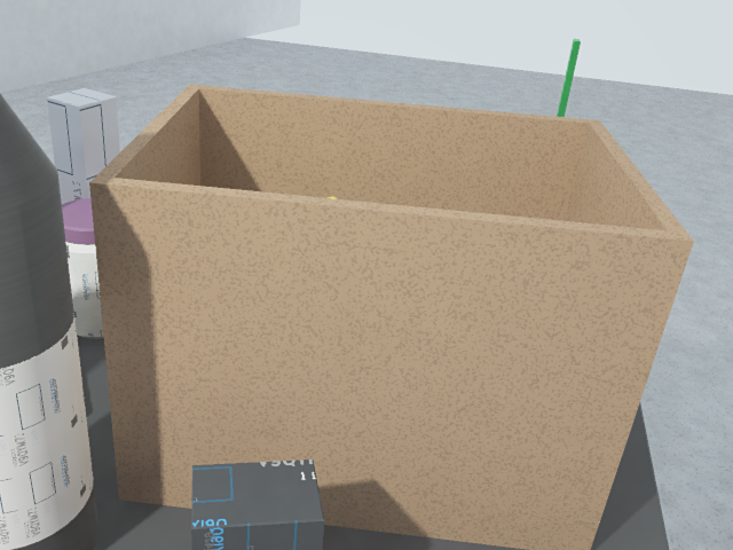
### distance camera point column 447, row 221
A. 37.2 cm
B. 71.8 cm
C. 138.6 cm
A

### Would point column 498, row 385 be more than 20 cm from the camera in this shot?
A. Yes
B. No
A

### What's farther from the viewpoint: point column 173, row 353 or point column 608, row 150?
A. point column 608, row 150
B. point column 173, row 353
A

